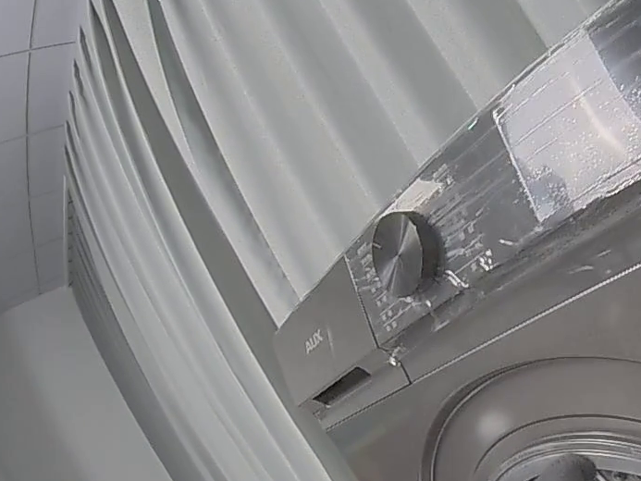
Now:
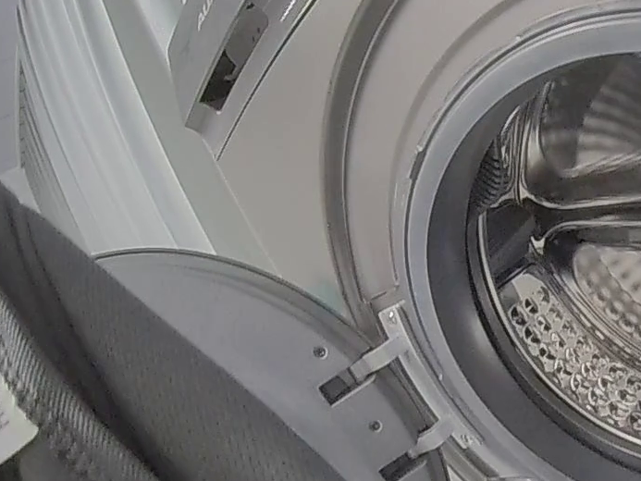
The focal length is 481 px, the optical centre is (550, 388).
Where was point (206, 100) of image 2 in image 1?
[320, 399]
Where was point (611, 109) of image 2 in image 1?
hidden
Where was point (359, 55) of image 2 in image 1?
[443, 420]
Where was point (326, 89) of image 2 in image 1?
[420, 432]
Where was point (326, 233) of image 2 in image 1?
out of view
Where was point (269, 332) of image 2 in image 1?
out of view
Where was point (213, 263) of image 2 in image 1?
out of view
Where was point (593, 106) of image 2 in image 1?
hidden
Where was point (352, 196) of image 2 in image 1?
out of view
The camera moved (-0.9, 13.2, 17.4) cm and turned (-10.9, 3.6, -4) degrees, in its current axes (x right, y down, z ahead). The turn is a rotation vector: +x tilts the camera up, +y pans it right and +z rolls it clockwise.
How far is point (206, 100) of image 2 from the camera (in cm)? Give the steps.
In image 1: (320, 399)
Lens distortion: too large to triangulate
Estimated depth ~ 29.6 cm
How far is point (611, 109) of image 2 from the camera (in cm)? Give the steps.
In image 1: hidden, so can't triangulate
Estimated depth ~ 46.9 cm
